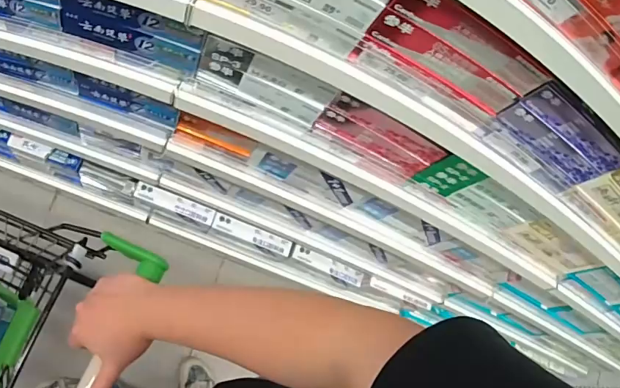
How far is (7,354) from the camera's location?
0.573m

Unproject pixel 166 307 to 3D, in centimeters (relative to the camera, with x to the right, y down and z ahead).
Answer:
(-14.4, 11.2, 42.9)

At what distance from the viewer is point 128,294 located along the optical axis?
447 mm

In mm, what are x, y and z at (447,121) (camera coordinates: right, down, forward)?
(191, -104, 601)

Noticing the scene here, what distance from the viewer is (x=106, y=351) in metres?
0.423

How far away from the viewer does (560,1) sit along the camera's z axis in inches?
14.38

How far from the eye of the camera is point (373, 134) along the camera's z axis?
2.312ft

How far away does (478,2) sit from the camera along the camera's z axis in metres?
0.409

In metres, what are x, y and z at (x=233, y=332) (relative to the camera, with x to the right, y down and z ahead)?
(-0.069, 0.126, 0.394)

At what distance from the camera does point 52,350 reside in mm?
1119

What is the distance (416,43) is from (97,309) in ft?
1.533

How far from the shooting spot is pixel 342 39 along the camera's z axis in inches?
20.91

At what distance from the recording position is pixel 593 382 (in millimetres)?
1406
